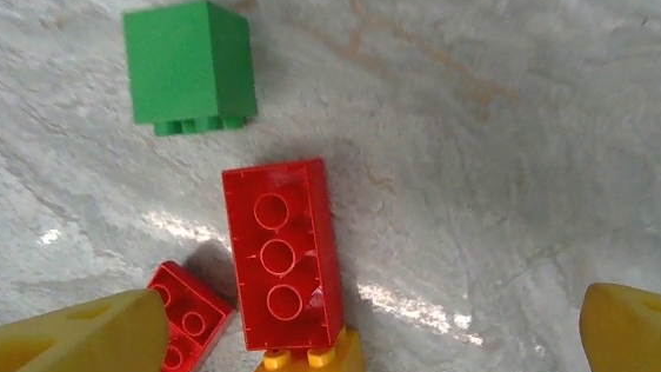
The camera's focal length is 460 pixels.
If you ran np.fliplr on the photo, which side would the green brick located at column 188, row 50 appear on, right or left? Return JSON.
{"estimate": "right"}
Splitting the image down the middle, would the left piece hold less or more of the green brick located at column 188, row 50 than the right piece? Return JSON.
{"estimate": "more"}
